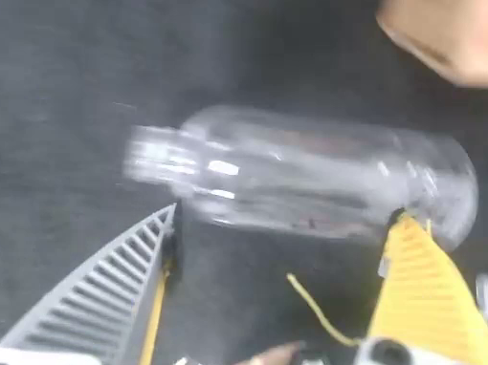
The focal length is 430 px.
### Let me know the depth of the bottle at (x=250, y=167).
The depth is 17.6 cm.

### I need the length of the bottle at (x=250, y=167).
I'd put the bottle at (x=250, y=167) at 14.6 cm.

